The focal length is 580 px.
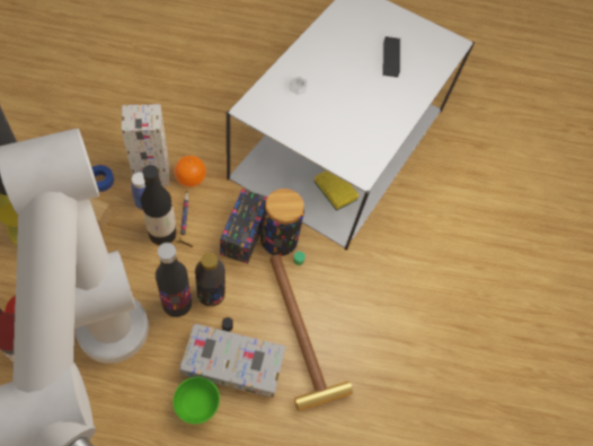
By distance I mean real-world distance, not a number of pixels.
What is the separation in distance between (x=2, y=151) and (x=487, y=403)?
3.167 feet

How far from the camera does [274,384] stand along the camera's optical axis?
3.510 ft

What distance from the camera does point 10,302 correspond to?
107.4 cm

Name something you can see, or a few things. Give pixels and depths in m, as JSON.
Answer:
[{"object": "box", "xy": [145, 139], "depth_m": 1.165}, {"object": "bottle", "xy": [157, 208], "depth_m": 1.112}, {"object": "jar", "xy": [282, 221], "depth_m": 1.127}]

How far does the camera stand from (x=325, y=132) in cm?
114.6

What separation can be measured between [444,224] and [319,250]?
305 millimetres

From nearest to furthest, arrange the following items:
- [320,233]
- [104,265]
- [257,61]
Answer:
[104,265]
[320,233]
[257,61]

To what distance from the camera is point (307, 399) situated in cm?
107.4

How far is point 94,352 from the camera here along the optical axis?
106.7 cm

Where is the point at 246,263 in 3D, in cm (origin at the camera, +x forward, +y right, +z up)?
(123.2, -10.8, -8.7)

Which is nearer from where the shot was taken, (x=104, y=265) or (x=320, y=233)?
(x=104, y=265)

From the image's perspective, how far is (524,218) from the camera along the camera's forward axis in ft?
4.50

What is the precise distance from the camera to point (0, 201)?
104.6 centimetres

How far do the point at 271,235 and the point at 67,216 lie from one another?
1.512ft

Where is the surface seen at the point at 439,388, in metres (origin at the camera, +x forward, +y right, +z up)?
(1.138, 0.282, -0.328)

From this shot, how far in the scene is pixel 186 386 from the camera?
1073 mm

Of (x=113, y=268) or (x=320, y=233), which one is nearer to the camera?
(x=113, y=268)

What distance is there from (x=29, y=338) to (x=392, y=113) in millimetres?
795
